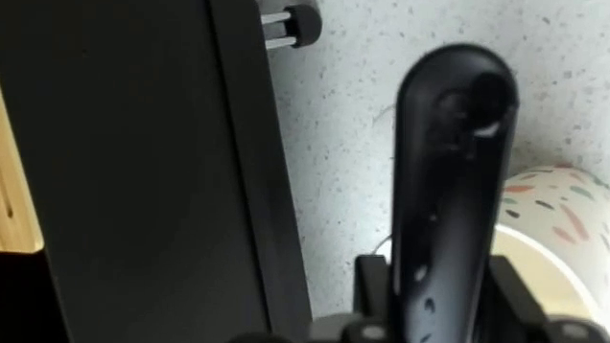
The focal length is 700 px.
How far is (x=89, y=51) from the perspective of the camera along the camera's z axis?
0.775 ft

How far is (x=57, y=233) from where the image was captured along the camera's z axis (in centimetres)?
22.2

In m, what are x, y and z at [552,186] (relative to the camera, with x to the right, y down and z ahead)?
(0.097, 0.006, 0.277)

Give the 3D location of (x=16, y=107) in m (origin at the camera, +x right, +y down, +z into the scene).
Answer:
(-0.086, -0.019, 0.212)

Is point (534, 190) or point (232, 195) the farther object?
point (232, 195)

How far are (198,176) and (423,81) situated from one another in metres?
0.170

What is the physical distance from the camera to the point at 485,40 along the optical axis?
31.9 cm

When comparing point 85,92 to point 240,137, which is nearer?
point 85,92

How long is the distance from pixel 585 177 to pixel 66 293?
21.5cm

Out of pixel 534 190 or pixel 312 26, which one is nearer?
pixel 534 190

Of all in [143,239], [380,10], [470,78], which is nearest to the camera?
[470,78]

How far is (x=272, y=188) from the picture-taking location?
12.44 inches

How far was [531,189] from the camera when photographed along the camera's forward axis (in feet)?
0.885

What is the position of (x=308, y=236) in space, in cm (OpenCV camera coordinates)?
(0.2, 3.8, 40.3)

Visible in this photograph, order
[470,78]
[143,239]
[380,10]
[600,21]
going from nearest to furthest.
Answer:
[470,78]
[143,239]
[600,21]
[380,10]

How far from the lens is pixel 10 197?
0.712ft

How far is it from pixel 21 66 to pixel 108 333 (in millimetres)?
92

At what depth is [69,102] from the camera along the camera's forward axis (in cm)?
22.8

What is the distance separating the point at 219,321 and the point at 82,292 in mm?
73

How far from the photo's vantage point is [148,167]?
10.10 inches

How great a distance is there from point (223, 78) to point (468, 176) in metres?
0.177

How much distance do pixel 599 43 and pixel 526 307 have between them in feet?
0.629

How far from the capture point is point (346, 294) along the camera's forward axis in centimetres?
40.1
